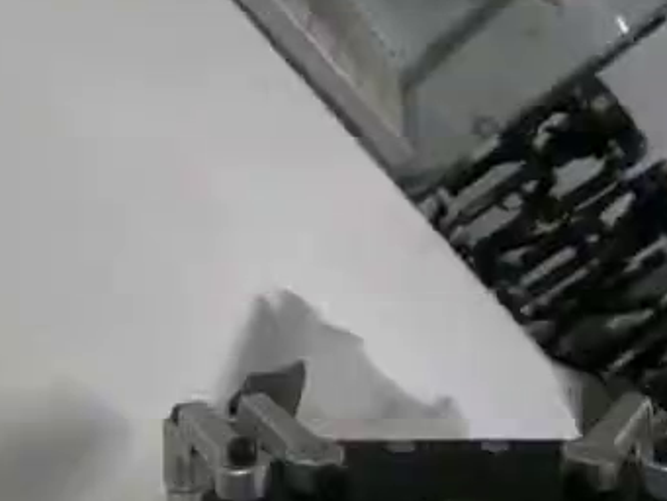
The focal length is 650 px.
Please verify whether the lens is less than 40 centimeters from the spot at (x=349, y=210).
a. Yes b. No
b. No
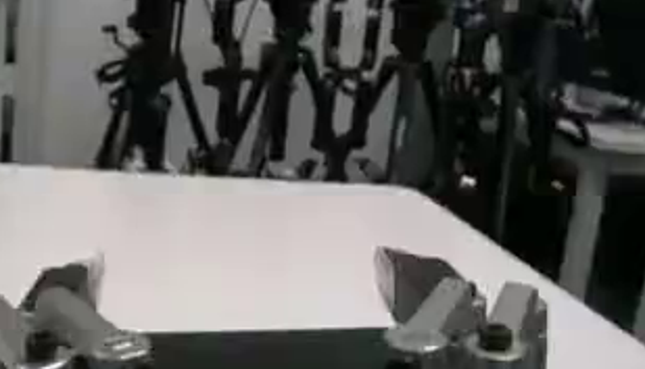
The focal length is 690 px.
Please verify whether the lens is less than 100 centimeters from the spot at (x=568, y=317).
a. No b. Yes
b. Yes
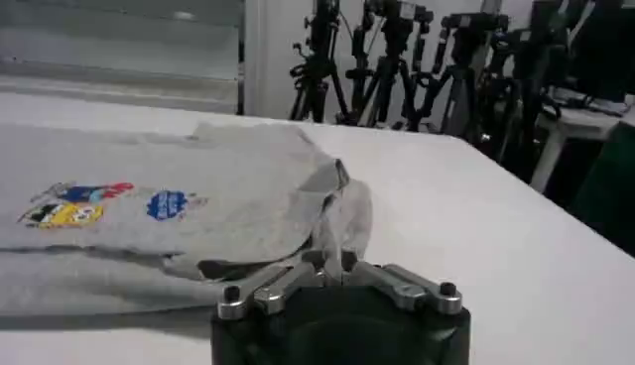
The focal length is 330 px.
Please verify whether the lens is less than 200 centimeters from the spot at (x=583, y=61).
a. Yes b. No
a. Yes
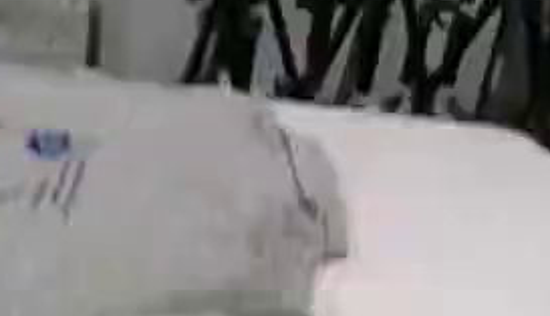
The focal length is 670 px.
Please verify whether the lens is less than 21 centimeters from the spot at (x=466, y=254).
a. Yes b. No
b. No
